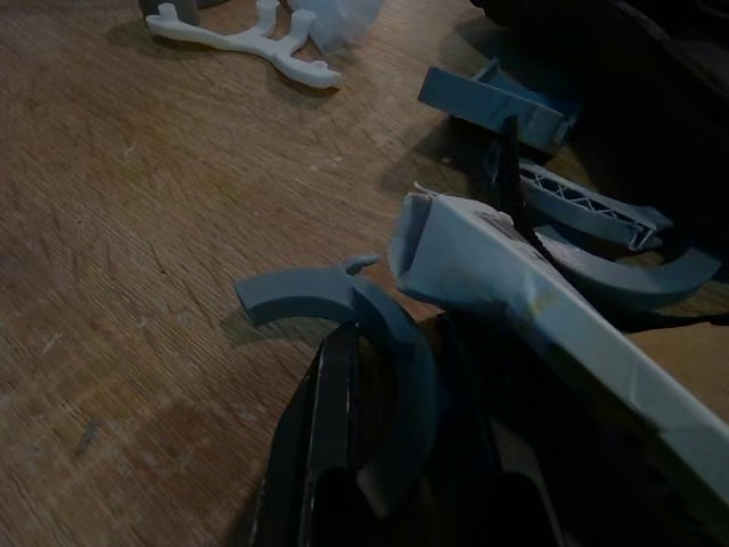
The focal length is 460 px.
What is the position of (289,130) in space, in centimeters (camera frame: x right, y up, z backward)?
(-2.3, 4.3, -14.5)

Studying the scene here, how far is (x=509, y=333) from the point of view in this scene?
7.7cm

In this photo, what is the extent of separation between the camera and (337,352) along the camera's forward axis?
0.276 ft

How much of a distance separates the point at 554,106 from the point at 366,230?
7.2cm

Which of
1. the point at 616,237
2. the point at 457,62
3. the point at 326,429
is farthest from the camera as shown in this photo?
the point at 457,62

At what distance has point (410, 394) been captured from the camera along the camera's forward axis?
0.302 ft

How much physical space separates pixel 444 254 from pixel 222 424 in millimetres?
54

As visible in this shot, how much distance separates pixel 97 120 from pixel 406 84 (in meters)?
0.100

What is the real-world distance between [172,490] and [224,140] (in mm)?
98

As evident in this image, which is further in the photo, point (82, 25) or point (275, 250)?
point (82, 25)

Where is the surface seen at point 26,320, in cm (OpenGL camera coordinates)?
(-7.5, -1.2, -10.4)

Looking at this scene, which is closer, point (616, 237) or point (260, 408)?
point (260, 408)

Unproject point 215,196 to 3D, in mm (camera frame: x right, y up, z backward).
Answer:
(-40, 19, -127)

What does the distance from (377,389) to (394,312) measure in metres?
0.018

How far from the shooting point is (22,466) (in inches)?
3.36

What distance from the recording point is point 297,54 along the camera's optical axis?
169 mm

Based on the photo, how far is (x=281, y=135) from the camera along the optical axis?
0.144 meters

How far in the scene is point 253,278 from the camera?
0.108 metres

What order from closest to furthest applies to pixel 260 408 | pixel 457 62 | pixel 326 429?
pixel 326 429 → pixel 260 408 → pixel 457 62

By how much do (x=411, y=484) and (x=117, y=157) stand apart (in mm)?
119

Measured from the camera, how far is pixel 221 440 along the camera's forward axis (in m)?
0.089

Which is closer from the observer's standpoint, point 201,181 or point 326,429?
point 326,429

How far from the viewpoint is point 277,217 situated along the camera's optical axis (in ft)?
0.408
